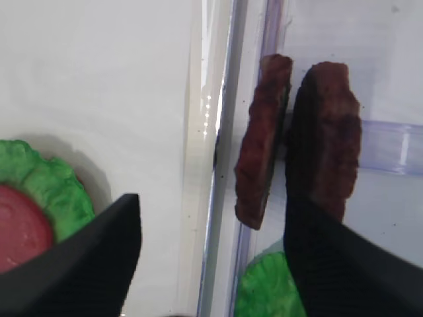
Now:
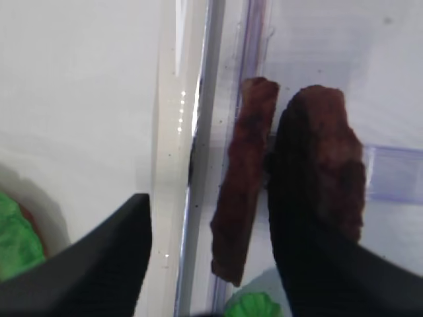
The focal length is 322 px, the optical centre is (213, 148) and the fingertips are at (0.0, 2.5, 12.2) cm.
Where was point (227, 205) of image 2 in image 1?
[247, 151]
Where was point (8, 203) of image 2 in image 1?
[65, 168]
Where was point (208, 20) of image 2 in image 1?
[233, 11]
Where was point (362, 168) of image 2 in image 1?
[359, 121]
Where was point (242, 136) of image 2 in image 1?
[260, 98]
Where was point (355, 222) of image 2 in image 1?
[352, 163]
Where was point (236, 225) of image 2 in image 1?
[255, 166]
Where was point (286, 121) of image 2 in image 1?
[300, 96]
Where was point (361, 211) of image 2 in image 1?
[357, 155]
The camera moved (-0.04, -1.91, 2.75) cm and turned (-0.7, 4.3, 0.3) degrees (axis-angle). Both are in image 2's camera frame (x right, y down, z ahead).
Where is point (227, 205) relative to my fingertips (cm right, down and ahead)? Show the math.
Same point in image 1: (247, 151)
Lens distortion: small
With the camera's turn undone = (247, 151) rotated by (0.7, -4.3, -0.3) degrees = (223, 147)
Parallax in y = 147 - 205 = -58 px
Pixels from centre = 147 - 148 = -1 px
Depth = (focal length · move down - pixels from centre · move ahead) / parallax = (322 · (-1.91) - (-1) · 2.75) / (-58) = (-615.02 - (-2.75)) / (-58) = -612.27 / (-58) = 10.6 cm
Right of the camera = (x - centre x) · depth / focal length = (227 - 213) · 10.6 / 322 = 0.5 cm
Down from the camera = (y - centre y) · depth / focal length = (205 - 148) · 10.6 / 322 = 1.9 cm
Offset = (right, down, depth) - fingertips = (0.5, 1.9, 10.6) - (0.0, 2.5, 12.2) = (0.5, -0.6, -1.6) cm
Is that point where the fingertips would close? maybe
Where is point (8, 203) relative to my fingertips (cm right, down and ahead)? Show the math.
Same point in image 1: (65, 168)
Lens distortion: small
With the camera's turn undone = (65, 168) rotated by (0.7, -4.3, -0.3) degrees = (35, 166)
Parallax in y = 166 - 203 = -37 px
Pixels from centre = 166 - 148 = 18 px
Depth = (focal length · move down - pixels from centre · move ahead) / parallax = (322 · (-1.91) - 18 · 2.75) / (-37) = (-615.02 - 49.5) / (-37) = -664.52 / (-37) = 18.0 cm
Right of the camera = (x - centre x) · depth / focal length = (8 - 213) · 18.0 / 322 = -11.5 cm
Down from the camera = (y - centre y) · depth / focal length = (203 - 148) · 18.0 / 322 = 3.1 cm
Offset = (right, down, depth) - fingertips = (-11.5, 3.1, 18.0) - (0.0, 2.5, 12.2) = (-11.5, 0.6, 5.8) cm
Is that point where the fingertips would close? no
